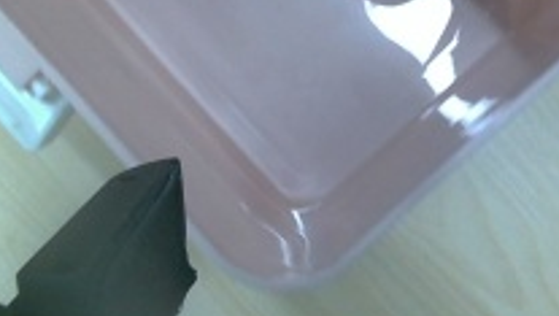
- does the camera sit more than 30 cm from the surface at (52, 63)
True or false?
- false
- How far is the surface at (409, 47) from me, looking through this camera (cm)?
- roughly 27.4 cm
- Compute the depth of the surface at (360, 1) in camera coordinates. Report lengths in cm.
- roughly 27.5 cm
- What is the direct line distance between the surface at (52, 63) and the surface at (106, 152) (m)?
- roughly 0.135 m
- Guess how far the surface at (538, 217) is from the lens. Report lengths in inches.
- roughly 10.8 in
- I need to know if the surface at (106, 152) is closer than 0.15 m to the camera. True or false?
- false
